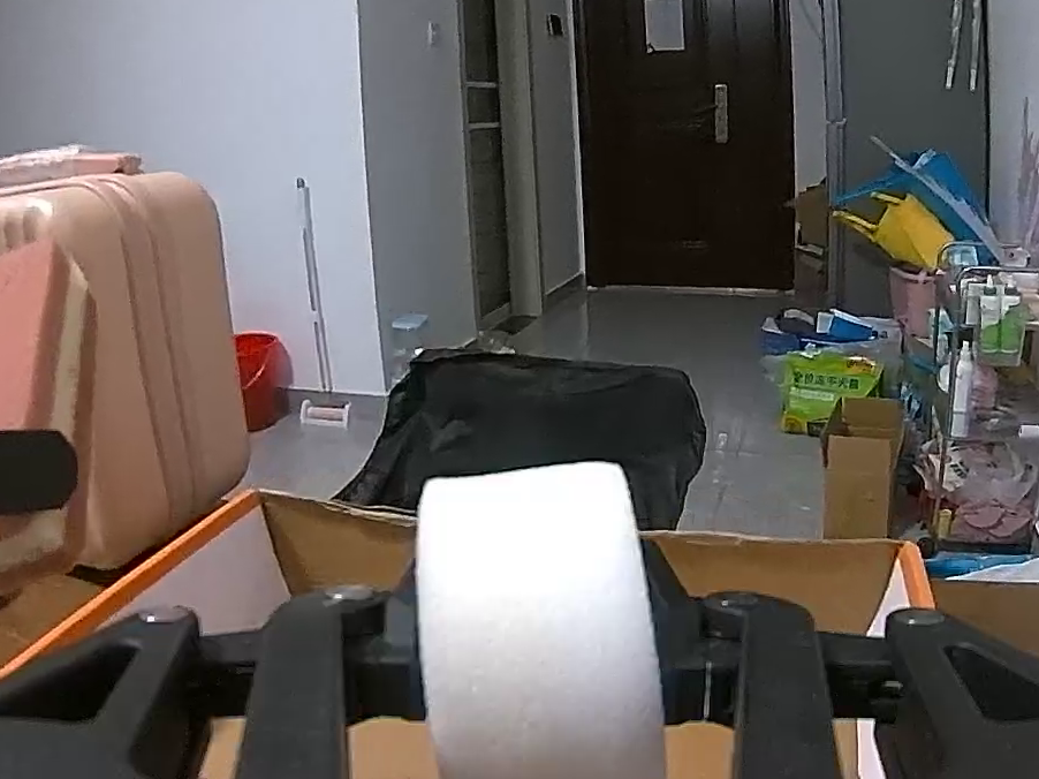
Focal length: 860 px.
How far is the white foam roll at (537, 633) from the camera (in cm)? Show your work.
Physical size ~ 2.6 cm
Edge pixels: (418, 646), (652, 622)
Size in pixels = sqrt((652 - 418)**2 + (646 - 622)**2) = 235 px
Depth = focal length * physical size / size in pixels = 860 * 2.6 / 235 = 9.5 cm
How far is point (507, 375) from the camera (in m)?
1.27
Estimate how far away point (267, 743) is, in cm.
6.5
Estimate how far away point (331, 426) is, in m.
2.95
